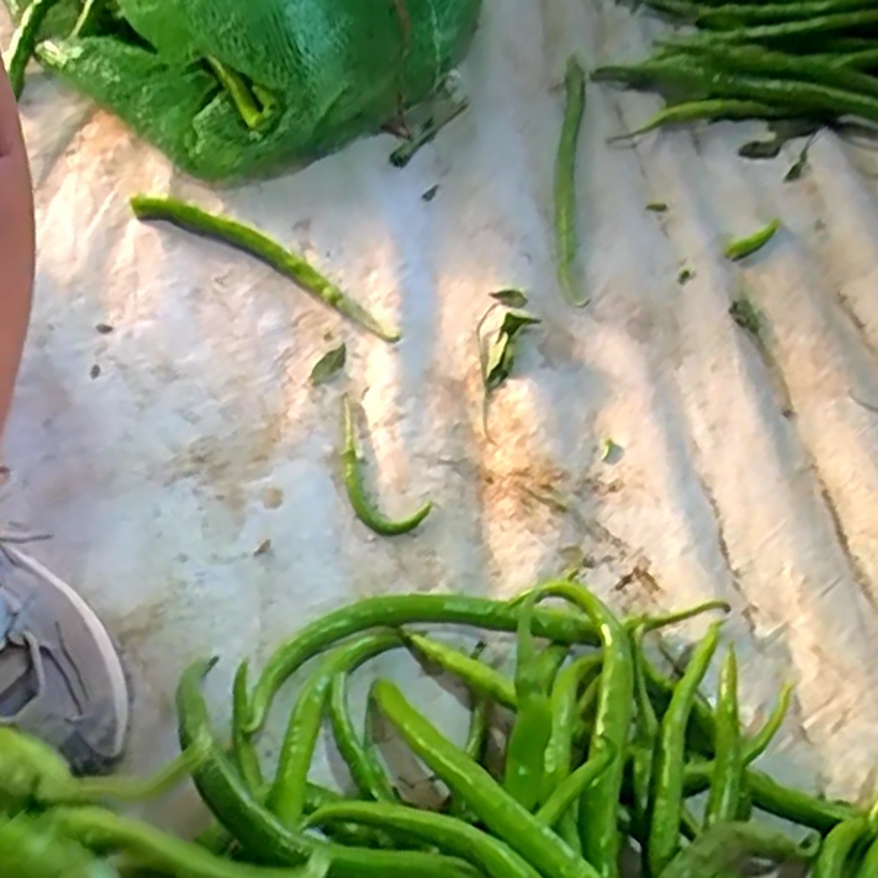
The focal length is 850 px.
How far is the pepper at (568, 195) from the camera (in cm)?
69.6
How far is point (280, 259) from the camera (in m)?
0.618
